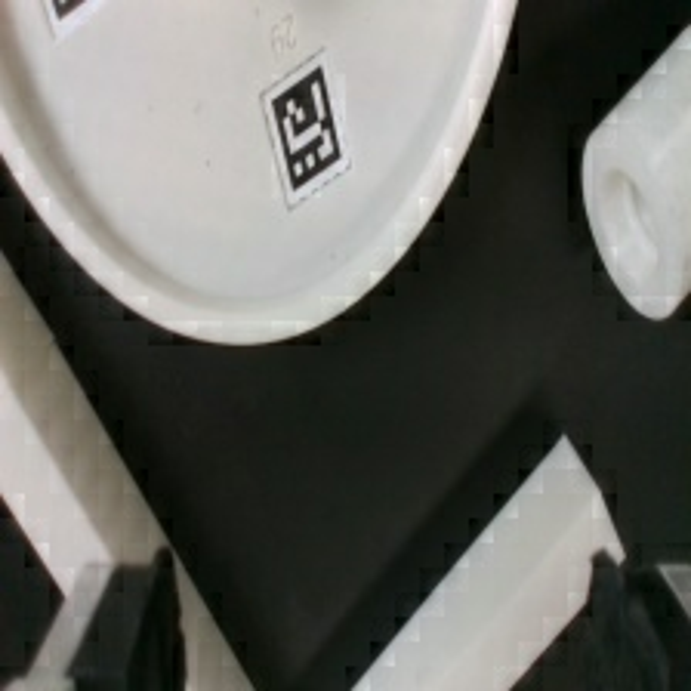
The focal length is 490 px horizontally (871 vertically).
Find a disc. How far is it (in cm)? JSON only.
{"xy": [217, 155], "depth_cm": 18.2}
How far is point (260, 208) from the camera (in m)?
0.186
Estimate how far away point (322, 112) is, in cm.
18.1
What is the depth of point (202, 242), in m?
0.187
